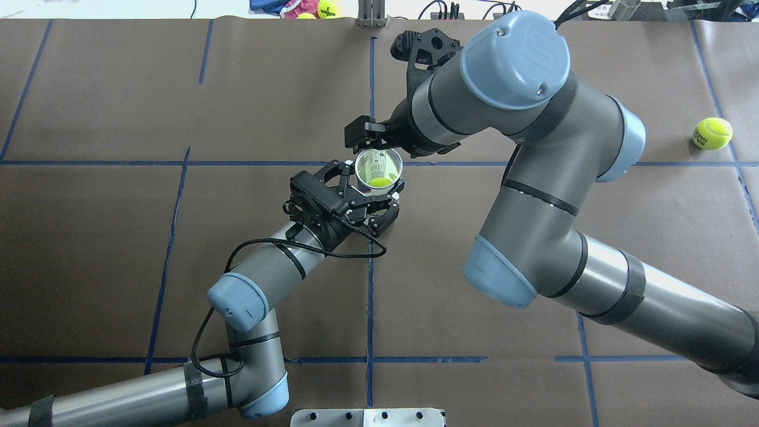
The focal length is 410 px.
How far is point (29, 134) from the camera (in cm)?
90.3
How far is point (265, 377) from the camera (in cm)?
59.9
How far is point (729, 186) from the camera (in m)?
0.889
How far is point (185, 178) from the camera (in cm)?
88.4
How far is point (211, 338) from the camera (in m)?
0.764
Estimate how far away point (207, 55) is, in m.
0.989
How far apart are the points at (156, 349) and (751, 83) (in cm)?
141.7
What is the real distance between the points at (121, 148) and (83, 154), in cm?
8.0
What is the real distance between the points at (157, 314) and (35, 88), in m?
0.627
